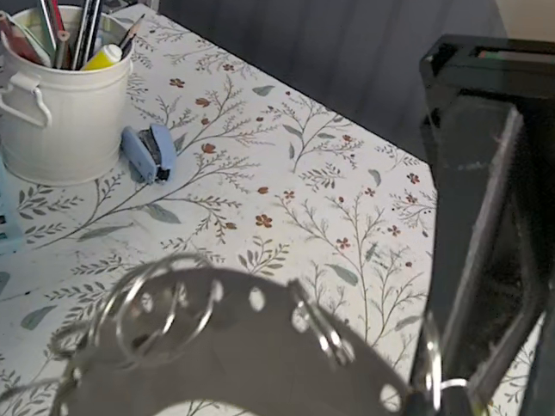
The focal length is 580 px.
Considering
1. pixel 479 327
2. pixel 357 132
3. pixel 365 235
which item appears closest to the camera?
pixel 479 327

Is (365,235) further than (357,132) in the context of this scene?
No

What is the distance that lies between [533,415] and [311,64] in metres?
0.707

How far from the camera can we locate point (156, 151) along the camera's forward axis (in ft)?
1.951

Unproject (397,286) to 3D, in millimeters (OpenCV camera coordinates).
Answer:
(118, 70, 567)

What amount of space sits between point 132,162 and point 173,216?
0.222 feet

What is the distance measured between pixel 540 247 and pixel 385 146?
570mm

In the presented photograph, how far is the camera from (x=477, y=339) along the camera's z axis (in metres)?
0.143

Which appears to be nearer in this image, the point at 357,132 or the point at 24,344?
the point at 24,344

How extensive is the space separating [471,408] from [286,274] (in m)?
0.466

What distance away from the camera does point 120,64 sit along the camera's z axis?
513 mm

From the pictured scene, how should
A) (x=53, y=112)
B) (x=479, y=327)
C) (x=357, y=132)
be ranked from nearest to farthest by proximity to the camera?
1. (x=479, y=327)
2. (x=53, y=112)
3. (x=357, y=132)

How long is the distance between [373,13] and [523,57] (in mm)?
587

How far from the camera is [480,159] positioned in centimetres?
13.3

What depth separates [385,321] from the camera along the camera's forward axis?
53.8 cm

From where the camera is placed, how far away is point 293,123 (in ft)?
2.313

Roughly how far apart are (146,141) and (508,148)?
50.1cm

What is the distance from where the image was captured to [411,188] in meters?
0.669

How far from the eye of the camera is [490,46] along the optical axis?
15.6 centimetres

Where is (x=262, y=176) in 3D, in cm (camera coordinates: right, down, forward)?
(-1.0, -3.3, 63.4)

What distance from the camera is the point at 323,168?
0.661m

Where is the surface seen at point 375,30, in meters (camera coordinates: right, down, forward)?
(0.123, -0.209, 0.711)

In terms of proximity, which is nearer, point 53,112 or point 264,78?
point 53,112
